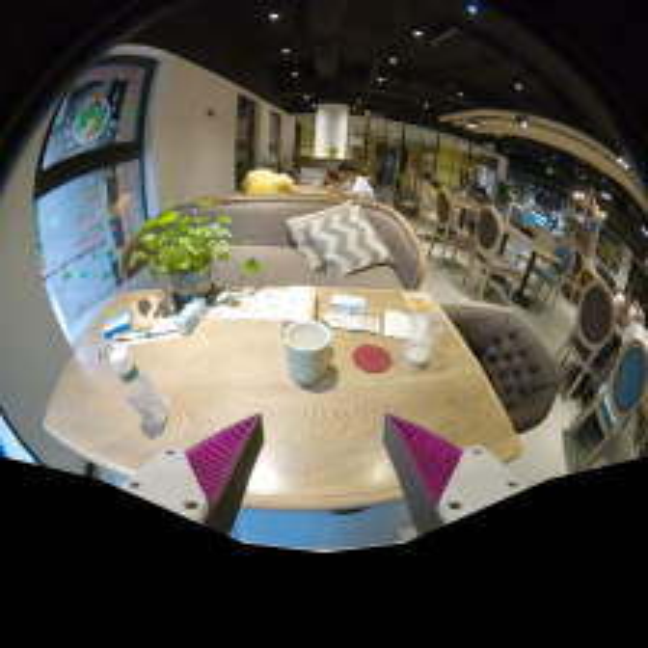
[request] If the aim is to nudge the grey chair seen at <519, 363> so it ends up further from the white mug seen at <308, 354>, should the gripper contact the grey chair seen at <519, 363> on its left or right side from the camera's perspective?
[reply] left
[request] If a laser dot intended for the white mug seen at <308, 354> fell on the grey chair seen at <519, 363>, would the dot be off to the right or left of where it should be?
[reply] right
